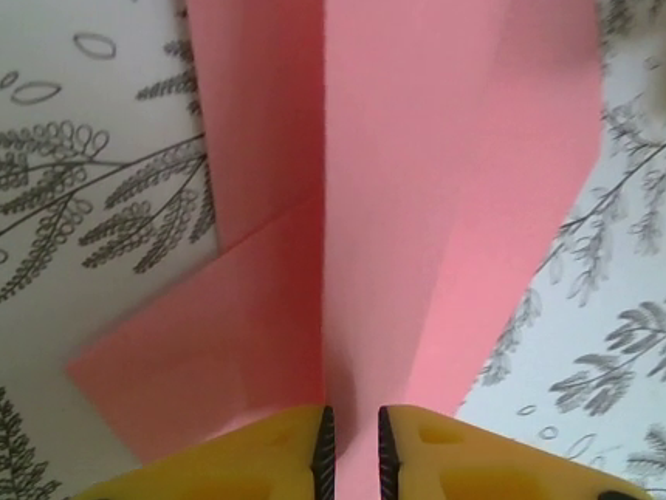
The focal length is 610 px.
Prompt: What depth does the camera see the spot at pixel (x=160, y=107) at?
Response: about 8.9 centimeters

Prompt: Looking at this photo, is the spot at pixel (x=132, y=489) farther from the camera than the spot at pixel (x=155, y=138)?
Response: no

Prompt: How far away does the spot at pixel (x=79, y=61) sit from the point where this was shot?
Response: about 8.2 centimeters

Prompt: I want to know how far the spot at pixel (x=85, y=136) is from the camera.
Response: about 8.5 centimeters

